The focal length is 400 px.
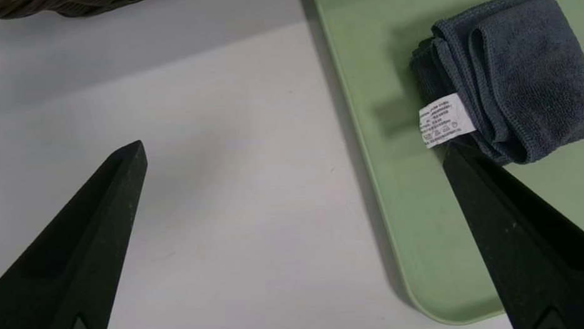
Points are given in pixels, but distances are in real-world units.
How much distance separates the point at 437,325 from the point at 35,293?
0.266m

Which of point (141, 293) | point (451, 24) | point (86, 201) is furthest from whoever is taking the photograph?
point (141, 293)

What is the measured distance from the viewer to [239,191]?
276 mm

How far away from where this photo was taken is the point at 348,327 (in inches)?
10.75

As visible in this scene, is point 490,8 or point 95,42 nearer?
point 490,8

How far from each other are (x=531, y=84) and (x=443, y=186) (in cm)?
8.0

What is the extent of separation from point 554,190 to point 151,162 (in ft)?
0.901

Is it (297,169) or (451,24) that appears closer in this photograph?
(451,24)

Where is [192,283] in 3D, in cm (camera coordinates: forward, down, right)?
(27.1, 8.2, -6.8)

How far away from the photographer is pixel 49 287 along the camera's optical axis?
0.068 metres

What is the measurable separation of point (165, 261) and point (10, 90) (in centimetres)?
16.7

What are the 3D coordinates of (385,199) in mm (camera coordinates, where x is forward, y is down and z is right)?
(277, 24, 63)

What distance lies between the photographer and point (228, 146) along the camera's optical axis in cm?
27.8

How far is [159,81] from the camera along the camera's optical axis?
0.916 ft

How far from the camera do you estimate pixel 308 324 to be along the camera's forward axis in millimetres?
272

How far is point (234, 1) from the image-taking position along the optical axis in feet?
0.934

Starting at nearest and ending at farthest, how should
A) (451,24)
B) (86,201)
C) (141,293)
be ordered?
(86,201)
(451,24)
(141,293)

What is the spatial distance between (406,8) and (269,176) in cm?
15.1

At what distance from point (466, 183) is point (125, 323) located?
0.811 ft

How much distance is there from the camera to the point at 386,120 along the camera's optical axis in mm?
280

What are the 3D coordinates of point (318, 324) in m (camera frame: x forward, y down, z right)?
(0.272, 0.108, 0.017)

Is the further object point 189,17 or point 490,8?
point 189,17

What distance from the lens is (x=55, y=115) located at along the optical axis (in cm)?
27.5
